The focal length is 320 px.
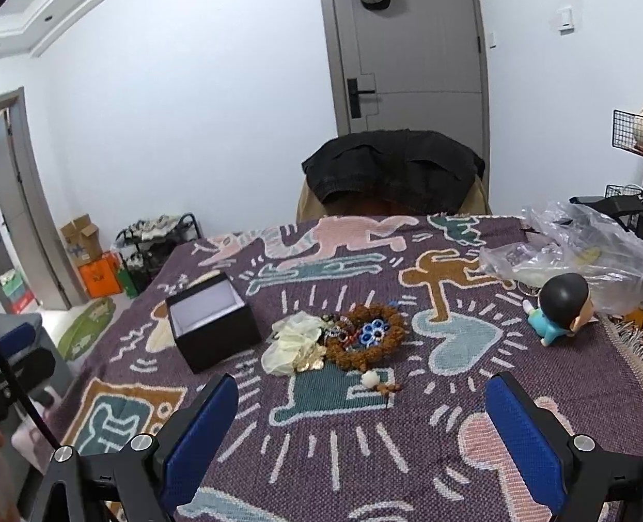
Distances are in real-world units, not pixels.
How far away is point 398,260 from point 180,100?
1878mm

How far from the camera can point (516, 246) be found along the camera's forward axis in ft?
1.441

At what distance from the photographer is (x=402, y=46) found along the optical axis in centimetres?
144.5

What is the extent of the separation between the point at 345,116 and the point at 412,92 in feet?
1.340

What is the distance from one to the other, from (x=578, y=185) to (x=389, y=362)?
3.373 feet

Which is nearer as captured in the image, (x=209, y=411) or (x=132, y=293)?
(x=209, y=411)

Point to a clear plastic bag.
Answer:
(583, 247)

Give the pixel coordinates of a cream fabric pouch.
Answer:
(291, 342)

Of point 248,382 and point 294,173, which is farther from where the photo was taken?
point 294,173

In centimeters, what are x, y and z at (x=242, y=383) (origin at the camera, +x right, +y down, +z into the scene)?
(-9.5, 14.0, 34.5)

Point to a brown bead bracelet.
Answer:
(364,358)

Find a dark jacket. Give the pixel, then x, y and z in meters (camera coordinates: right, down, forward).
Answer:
[392,170], at (0.187, -0.248, 0.828)

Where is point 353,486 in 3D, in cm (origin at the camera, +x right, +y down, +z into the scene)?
(2.1, 18.8, 21.7)

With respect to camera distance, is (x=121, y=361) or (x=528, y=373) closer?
(x=528, y=373)

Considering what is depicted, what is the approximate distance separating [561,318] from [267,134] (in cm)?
182.5

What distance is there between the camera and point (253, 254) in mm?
653

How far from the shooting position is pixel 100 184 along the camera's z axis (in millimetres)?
2006

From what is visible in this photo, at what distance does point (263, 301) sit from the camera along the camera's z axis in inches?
19.34

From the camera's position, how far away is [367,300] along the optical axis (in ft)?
1.465

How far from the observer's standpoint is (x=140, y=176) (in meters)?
1.965

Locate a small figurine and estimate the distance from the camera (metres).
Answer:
[562,306], 0.261 metres

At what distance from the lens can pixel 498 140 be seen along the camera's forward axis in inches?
58.84
